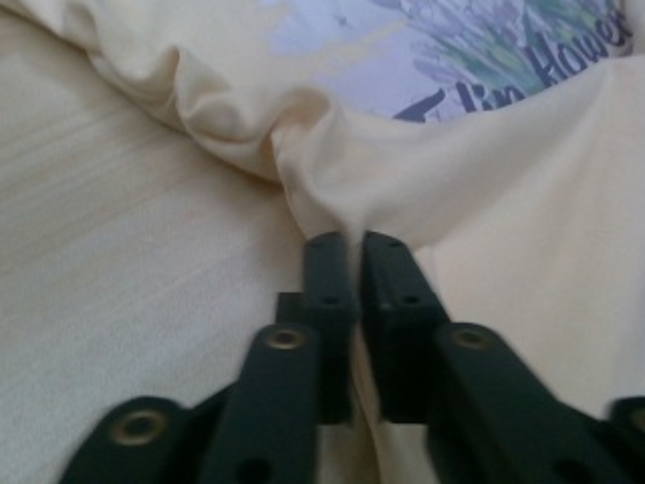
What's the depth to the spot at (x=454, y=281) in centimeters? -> Roughly 12.3cm from the viewpoint.
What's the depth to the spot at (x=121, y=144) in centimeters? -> Roughly 12.8cm from the viewpoint.
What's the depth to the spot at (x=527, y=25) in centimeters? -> Roughly 21.8cm from the viewpoint.
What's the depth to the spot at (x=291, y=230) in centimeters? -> Roughly 13.0cm from the viewpoint.
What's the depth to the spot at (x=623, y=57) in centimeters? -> Roughly 22.6cm from the viewpoint.
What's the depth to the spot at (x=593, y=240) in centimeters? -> Roughly 15.6cm from the viewpoint.
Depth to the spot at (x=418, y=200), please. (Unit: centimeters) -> It's 11.7cm away.
